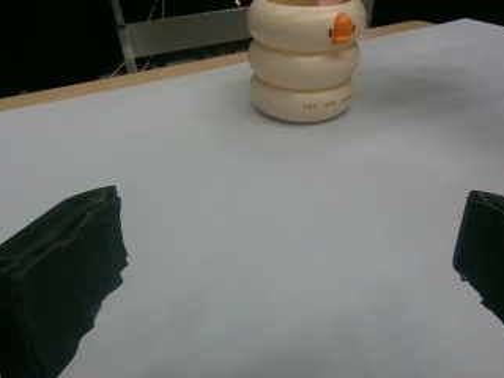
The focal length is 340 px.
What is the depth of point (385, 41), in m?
0.509
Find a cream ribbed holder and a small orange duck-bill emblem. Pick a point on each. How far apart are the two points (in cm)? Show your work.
Cream ribbed holder: pixel (304, 48), depth ≈ 27.4 cm
Small orange duck-bill emblem: pixel (344, 29), depth ≈ 26.5 cm
Gap across the image ≈ 3.1 cm
Depth gap = 27.4 - 26.5 = 0.9 cm
Straight-line distance = √(gap across the image² + depth gap²) = √(3.1² + 0.9²) = 3.2 cm
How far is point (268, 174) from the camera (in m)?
0.263
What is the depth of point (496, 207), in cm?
7.8
